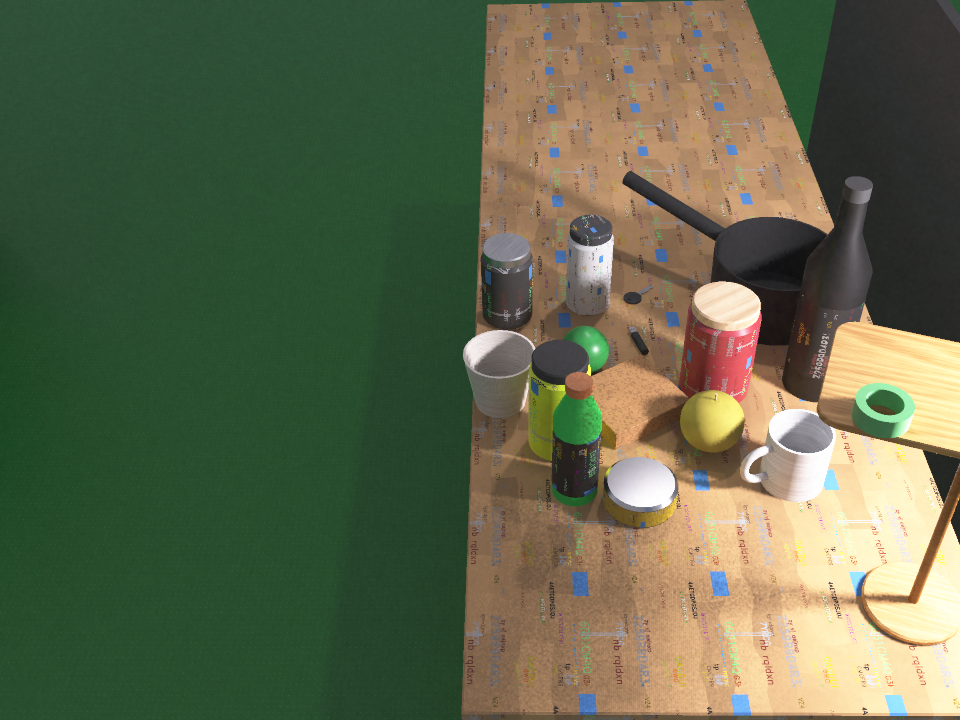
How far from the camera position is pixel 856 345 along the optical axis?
3.330ft

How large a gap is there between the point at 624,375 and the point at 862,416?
488mm

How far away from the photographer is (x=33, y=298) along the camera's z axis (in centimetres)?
297.2

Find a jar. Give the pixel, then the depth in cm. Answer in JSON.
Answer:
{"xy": [507, 281], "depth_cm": 144.6}

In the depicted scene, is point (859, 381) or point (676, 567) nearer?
point (859, 381)

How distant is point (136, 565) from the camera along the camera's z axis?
2275 millimetres

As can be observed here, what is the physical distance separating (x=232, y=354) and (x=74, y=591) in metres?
0.758

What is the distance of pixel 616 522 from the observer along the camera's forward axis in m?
1.246

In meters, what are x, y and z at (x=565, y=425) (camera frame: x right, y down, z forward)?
(0.093, 0.071, 1.188)

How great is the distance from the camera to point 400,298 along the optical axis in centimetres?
292.7

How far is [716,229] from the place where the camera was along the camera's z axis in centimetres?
151.0

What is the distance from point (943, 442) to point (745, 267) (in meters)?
0.690

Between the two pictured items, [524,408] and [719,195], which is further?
[719,195]

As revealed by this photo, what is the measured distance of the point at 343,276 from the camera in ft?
9.867

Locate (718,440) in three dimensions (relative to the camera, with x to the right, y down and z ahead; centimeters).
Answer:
(28.1, 9.5, 128.2)

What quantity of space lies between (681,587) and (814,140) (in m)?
1.603

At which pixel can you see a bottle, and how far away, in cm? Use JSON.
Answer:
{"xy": [829, 293], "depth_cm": 127.2}

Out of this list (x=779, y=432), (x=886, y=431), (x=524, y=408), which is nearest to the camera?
(x=886, y=431)

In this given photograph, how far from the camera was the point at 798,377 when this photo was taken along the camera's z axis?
1.372m
